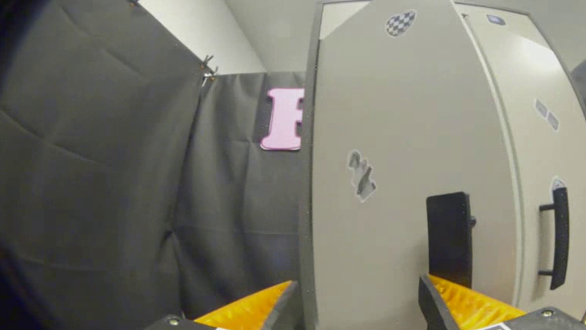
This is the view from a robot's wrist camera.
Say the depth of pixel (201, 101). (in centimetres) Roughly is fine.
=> Roughly 124 centimetres.
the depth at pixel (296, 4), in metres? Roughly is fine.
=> Somewhere near 2.03 metres.
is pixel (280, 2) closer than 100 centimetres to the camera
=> No.
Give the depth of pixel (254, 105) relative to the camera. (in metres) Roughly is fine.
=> Roughly 1.22 metres.
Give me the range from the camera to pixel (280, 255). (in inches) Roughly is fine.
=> Maybe 36 inches.
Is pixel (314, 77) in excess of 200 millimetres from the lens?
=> Yes.
